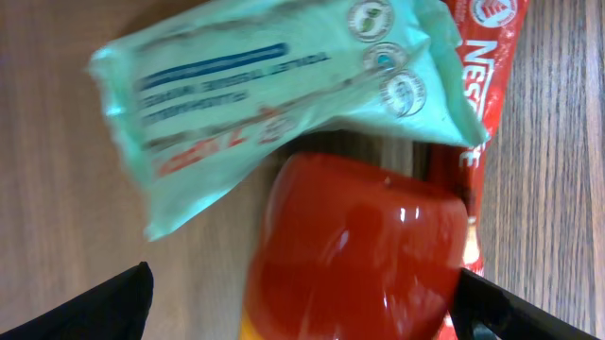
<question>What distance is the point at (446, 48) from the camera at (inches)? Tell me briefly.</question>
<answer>Depth: 3.6 in.</answer>
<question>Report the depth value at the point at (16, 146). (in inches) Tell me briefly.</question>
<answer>Approximately 5.4 in.</answer>
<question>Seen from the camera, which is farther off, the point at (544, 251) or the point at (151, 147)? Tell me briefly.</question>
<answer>The farther one is the point at (544, 251).</answer>
